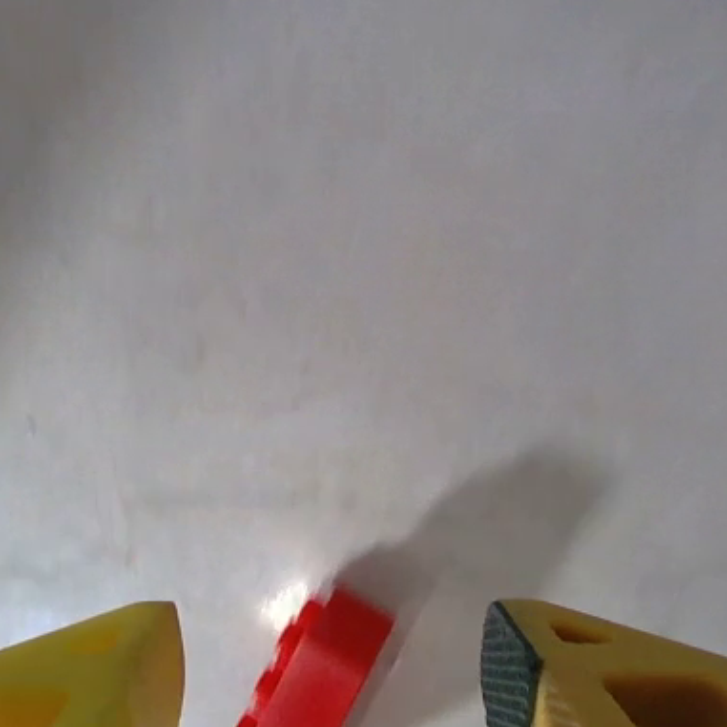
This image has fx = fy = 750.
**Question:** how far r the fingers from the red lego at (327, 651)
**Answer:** 103 mm

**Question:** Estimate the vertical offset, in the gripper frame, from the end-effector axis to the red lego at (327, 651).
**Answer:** 77 mm down

